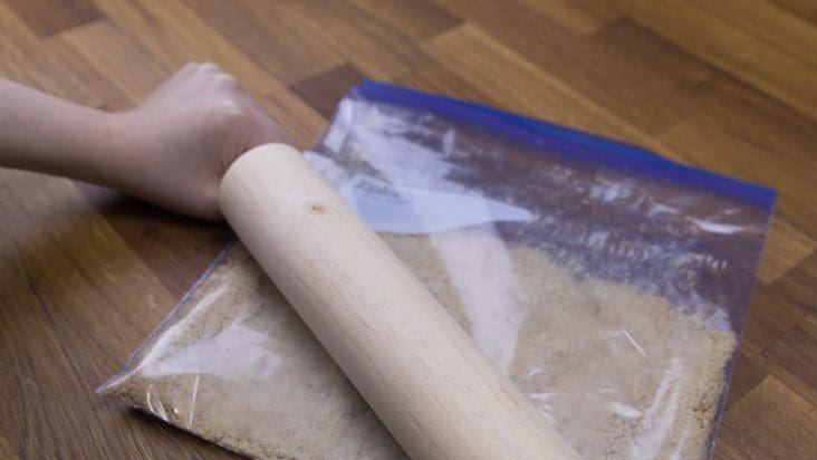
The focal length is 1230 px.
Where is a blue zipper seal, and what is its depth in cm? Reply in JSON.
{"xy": [568, 140], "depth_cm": 72.2}
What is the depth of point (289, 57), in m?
0.783
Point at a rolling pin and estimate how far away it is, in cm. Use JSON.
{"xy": [428, 382], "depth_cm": 55.1}
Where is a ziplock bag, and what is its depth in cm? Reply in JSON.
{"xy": [518, 283], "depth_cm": 64.7}
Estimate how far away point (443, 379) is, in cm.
55.0
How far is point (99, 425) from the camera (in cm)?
59.5
